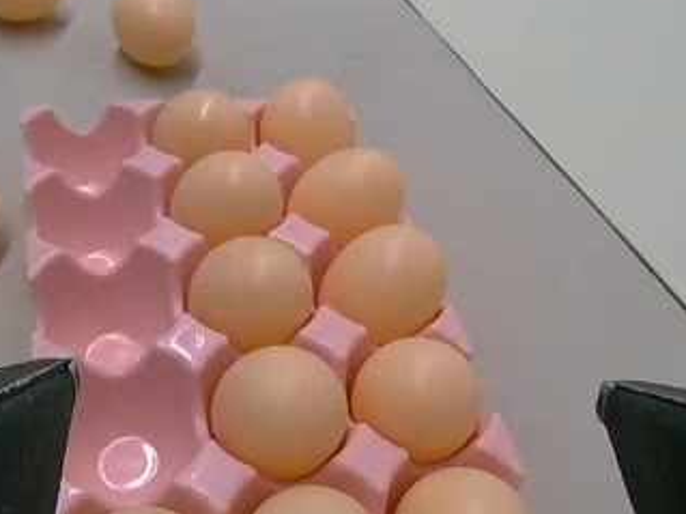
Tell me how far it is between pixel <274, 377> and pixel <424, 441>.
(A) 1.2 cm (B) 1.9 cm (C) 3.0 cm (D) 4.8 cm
(D)
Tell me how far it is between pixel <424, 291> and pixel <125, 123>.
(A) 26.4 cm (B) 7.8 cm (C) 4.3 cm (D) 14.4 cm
(D)
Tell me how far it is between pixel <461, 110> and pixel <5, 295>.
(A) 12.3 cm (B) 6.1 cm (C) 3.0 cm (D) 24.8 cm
(D)
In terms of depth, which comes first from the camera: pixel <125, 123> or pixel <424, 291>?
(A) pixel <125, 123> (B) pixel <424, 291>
(B)
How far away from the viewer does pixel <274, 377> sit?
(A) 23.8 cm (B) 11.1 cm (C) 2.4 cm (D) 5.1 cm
(A)
